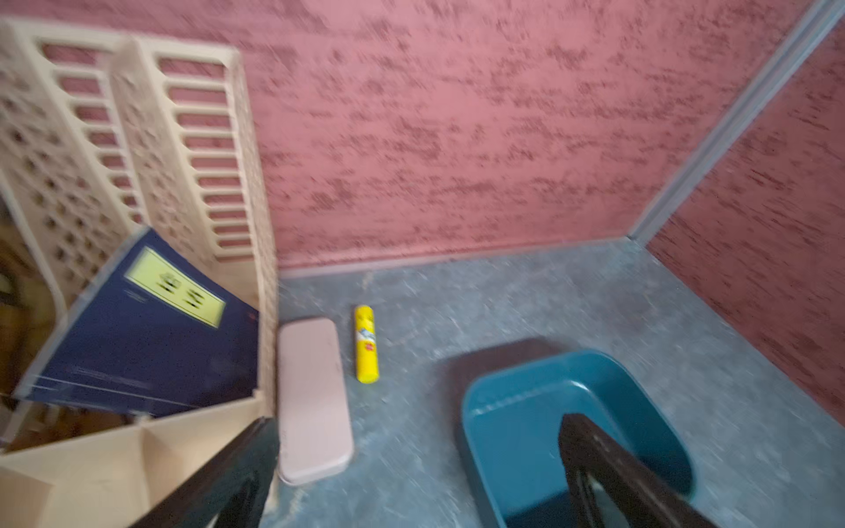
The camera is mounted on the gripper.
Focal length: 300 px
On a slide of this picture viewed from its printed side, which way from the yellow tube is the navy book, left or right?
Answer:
left
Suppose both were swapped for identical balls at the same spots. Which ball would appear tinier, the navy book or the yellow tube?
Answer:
the yellow tube
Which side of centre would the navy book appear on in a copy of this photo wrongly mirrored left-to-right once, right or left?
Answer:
right
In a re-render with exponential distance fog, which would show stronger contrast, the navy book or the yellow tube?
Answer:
the navy book
